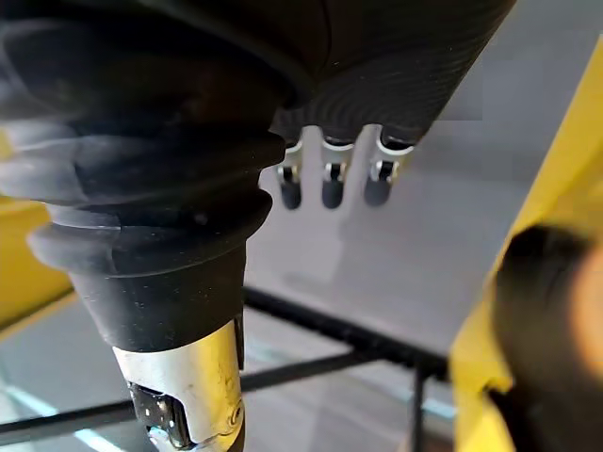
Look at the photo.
Prompt: How far back from the lens is pixel x=156, y=379 (inches)?
Response: 2.6 inches

Prompt: What distance is pixel x=213, y=416 from the camera at (inches)?
Response: 3.0 inches

Prompt: Looking at this photo, is pixel x=136, y=382 or pixel x=95, y=40 farther from where the picture was taken?
Response: pixel x=136, y=382

Prompt: please estimate depth for pixel x=98, y=208
Use inches.
Response: 1.9 inches

Prompt: Which lies at the greater depth: pixel x=163, y=143 or pixel x=416, y=100?
Response: pixel x=416, y=100

Prompt: Tell me the distance between pixel x=163, y=143 and pixel x=156, y=379. Use inches.
Response: 2.1 inches

Prompt: Based on this photo, what's the distance between pixel x=416, y=100 and pixel x=136, y=382 (inches)?
Response: 3.8 inches

Prompt: how far is it pixel x=95, y=40 to pixel x=213, y=416
Use inches.
Response: 3.3 inches

